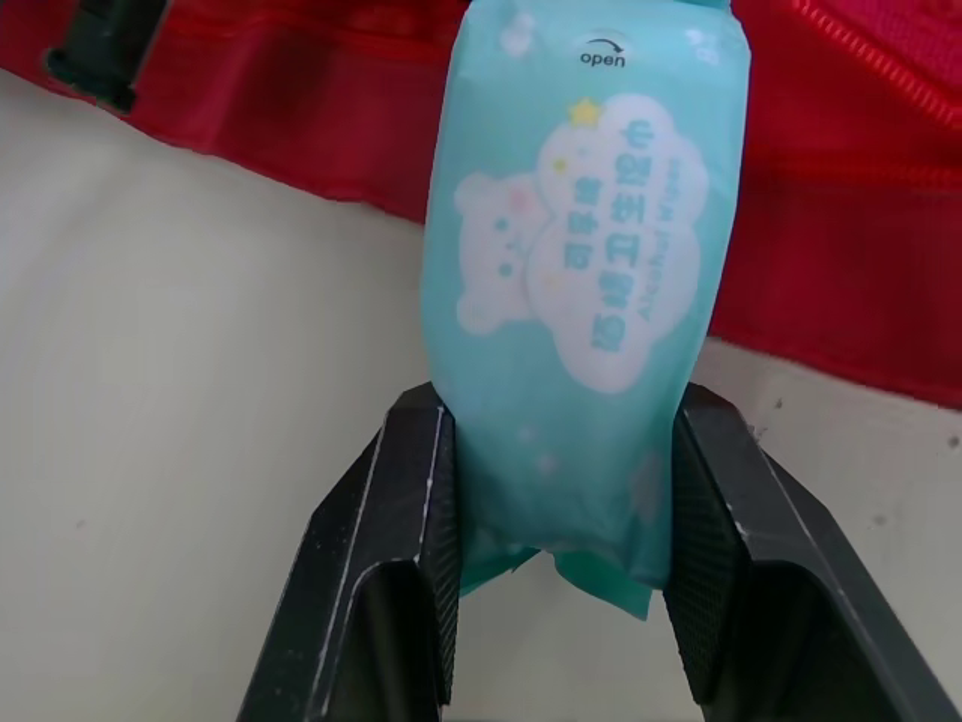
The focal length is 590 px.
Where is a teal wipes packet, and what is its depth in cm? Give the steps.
Pixel: (589, 157)
Endpoints: (423, 269), (709, 313)
Apparent span = sqrt((709 - 423)^2 + (313 - 269)^2) = 289 px
True span ≈ 3.7 cm
Depth = focal length * true span / apparent span = 590 * 3.7 / 289 = 7.6 cm
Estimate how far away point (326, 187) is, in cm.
14.7
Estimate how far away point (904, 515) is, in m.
0.104
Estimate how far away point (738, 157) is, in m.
0.076
